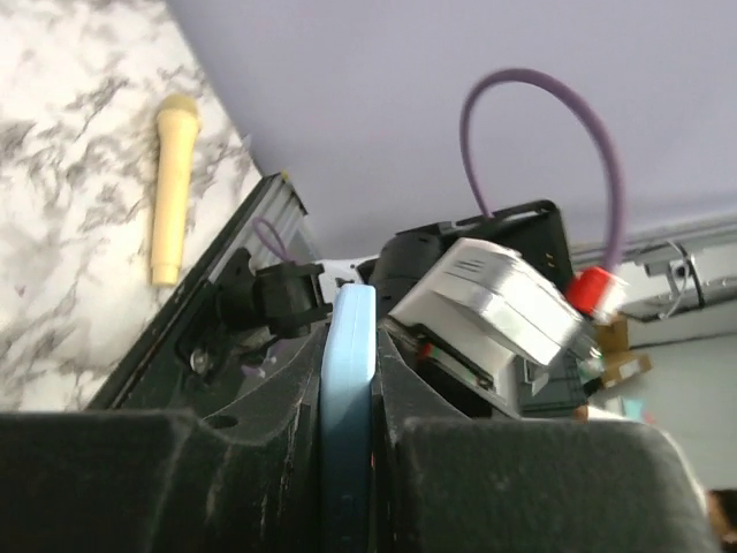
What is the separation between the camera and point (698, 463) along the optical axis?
2.075 m

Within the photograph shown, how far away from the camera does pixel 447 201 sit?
777 mm

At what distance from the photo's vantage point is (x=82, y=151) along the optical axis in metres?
0.438

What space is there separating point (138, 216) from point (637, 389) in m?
2.689

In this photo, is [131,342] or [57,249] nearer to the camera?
[57,249]

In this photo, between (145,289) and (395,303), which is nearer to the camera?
(395,303)

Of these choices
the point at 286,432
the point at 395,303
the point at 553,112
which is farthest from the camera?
the point at 553,112

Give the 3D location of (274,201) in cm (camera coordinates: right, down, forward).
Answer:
(-16.3, -13.6, 75.6)

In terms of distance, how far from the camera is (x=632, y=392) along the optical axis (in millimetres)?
2458

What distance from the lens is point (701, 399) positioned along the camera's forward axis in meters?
2.282

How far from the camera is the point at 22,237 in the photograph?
1.219 ft

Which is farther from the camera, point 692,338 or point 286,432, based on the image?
point 692,338

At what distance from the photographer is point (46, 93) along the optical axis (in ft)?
1.360

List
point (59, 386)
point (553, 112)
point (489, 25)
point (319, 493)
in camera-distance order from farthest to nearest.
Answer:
point (553, 112) → point (489, 25) → point (59, 386) → point (319, 493)

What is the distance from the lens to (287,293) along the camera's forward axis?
506mm

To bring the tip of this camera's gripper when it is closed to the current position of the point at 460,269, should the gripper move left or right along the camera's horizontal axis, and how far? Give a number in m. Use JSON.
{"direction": "right", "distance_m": 0.040}

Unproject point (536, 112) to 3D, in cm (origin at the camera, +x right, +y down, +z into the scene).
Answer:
(23.8, -24.5, 64.9)

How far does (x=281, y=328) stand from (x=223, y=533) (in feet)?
1.554

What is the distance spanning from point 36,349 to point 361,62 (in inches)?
21.00

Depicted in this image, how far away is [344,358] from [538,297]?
0.269ft

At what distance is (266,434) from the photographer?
65mm

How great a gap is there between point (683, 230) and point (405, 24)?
0.533 metres

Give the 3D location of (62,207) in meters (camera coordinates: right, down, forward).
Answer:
(-0.283, -0.068, 0.409)

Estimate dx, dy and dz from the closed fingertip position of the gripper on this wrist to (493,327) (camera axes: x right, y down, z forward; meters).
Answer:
(0.049, -0.003, 0.007)

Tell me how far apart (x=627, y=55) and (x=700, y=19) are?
80 millimetres

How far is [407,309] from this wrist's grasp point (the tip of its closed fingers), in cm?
5.1

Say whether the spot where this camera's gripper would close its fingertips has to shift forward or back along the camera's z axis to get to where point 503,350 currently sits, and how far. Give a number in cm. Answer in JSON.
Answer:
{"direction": "forward", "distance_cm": 4.8}
